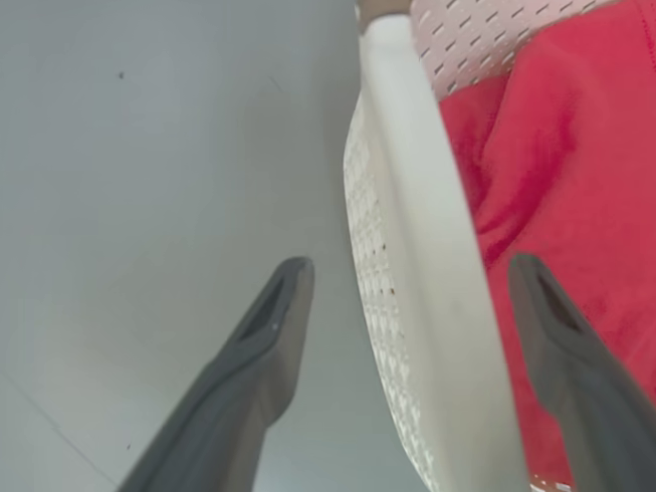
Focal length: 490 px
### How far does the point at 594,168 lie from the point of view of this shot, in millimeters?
around 165 mm

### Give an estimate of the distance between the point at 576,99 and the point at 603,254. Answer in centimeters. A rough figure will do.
around 6 cm

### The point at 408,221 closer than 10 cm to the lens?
yep

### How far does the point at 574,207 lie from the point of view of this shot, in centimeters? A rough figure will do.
around 17 cm

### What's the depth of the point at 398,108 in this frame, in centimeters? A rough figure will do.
around 8 cm

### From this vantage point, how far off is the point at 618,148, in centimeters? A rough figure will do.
around 17 cm

